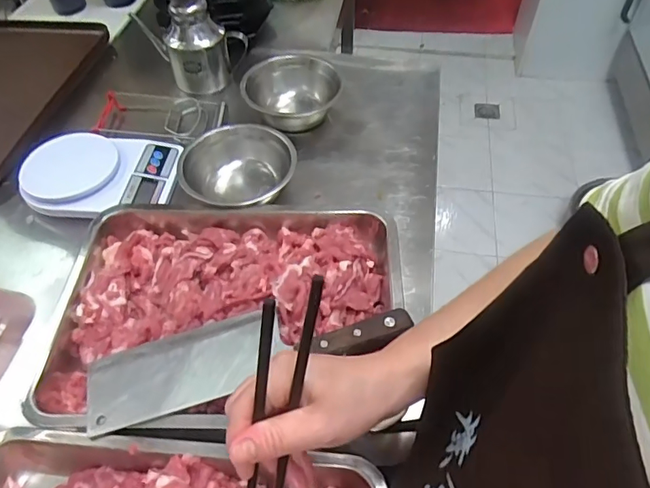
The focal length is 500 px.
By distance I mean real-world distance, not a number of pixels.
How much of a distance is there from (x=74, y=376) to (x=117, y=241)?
6.42 inches

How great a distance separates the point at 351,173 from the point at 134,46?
22.54 inches

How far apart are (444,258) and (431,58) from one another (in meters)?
1.143

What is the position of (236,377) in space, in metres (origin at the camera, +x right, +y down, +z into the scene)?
(-0.079, 0.118, 0.443)

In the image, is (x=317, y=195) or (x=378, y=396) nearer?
(x=378, y=396)

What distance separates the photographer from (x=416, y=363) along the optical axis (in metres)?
0.319

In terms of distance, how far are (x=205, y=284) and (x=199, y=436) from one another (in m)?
0.164

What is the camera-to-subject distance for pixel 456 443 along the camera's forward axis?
312mm

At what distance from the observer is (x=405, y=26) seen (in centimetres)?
240.7

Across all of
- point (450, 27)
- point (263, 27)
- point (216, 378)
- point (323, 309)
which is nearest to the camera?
point (216, 378)

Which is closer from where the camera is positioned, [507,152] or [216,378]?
[216,378]

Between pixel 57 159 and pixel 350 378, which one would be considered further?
pixel 57 159

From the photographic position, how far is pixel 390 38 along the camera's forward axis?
240.8 centimetres

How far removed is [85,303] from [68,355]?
55 millimetres

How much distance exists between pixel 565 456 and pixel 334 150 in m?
0.586

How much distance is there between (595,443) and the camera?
0.508 ft

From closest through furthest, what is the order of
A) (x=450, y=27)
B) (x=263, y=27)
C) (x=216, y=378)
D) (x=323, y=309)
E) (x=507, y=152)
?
(x=216, y=378)
(x=323, y=309)
(x=263, y=27)
(x=507, y=152)
(x=450, y=27)

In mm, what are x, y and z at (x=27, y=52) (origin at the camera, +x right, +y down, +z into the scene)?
(-528, -340, 882)

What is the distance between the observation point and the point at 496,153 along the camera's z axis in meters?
1.939

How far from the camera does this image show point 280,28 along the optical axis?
963mm

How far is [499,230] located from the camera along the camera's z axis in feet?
5.367

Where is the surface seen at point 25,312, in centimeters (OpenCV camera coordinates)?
(-38.4, 8.8, 63.9)

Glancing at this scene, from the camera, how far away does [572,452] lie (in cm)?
16.5
